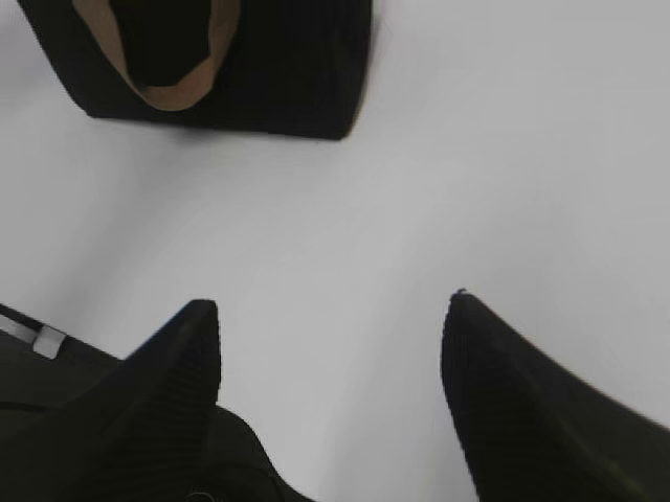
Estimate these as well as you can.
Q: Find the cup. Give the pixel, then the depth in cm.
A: No cup visible.
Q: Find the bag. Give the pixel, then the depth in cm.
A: (282, 73), 38.2 centimeters
